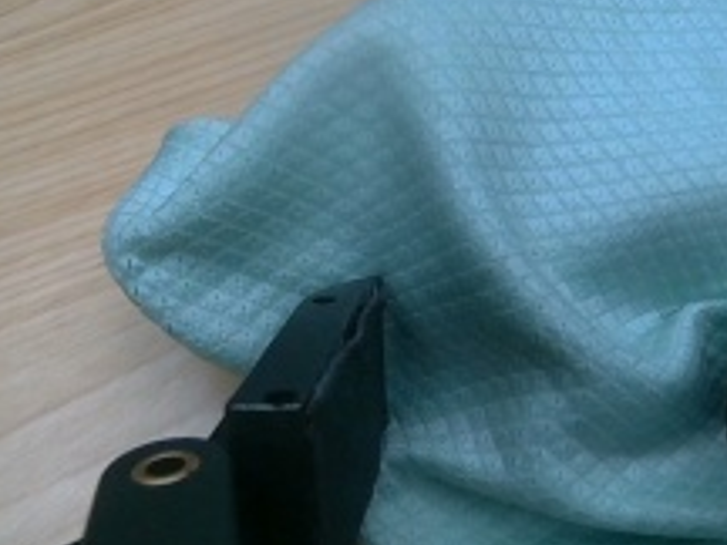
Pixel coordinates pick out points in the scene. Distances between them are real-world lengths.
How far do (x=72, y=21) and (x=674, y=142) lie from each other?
0.127 metres

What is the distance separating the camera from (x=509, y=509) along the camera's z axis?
87 mm

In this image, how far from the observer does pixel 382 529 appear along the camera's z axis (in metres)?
0.089

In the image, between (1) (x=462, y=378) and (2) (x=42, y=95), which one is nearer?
(1) (x=462, y=378)

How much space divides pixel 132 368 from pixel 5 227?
0.124ft

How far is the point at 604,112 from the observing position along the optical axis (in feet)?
0.299

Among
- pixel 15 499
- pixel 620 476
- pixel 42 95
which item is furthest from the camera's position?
pixel 42 95

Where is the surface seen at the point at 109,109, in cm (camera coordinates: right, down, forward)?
(-4.7, -3.1, 14.8)

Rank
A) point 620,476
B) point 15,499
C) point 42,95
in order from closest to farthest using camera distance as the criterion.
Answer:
point 620,476 → point 15,499 → point 42,95

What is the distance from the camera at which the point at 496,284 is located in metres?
0.084

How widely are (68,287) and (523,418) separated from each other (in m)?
0.081

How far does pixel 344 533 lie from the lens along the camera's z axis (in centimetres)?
7.4

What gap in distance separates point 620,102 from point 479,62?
0.020m

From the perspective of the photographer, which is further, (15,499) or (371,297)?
(15,499)

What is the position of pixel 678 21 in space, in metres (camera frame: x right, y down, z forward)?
(0.044, -0.035, 0.098)

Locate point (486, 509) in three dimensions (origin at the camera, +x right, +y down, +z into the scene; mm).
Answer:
(15, 29, 87)

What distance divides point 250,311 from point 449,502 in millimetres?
35

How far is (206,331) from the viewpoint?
99 millimetres

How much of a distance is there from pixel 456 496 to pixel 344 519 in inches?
0.79

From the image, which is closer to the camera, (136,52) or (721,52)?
(721,52)

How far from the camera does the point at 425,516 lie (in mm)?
89

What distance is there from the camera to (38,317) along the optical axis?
0.127 meters

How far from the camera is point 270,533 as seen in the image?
0.068 m
